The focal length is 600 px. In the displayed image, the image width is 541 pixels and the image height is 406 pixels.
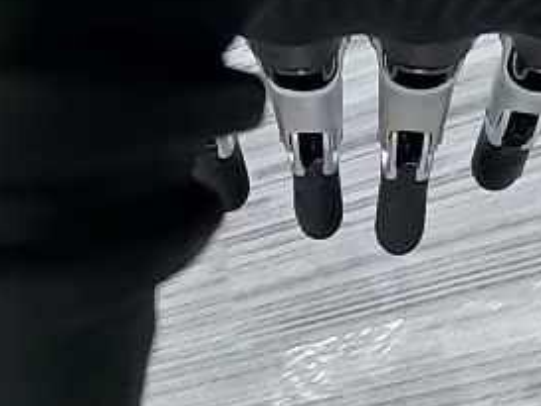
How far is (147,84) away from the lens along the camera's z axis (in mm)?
50

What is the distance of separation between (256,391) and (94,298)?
1.845 feet

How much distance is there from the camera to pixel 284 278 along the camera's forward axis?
0.607 m

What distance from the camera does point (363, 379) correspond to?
545 millimetres

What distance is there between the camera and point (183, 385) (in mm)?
622

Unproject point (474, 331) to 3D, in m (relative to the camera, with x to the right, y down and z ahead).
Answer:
(0.184, 0.116, 0.514)

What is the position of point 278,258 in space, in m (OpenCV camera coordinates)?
(0.009, 0.057, 0.617)

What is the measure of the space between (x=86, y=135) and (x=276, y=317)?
22.22 inches

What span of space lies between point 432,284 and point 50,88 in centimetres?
53.1

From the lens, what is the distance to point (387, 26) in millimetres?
80

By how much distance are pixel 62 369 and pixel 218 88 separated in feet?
0.093

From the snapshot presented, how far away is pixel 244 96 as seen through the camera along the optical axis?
2.43 inches

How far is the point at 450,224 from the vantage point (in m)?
0.551

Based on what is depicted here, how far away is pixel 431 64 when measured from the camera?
0.122 m

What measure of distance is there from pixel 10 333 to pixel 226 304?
58.5 centimetres

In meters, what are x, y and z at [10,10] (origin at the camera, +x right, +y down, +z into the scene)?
(-0.017, -0.012, 0.043)

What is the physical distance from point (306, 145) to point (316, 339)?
1.469 ft

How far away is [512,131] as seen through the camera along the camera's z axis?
0.146 meters
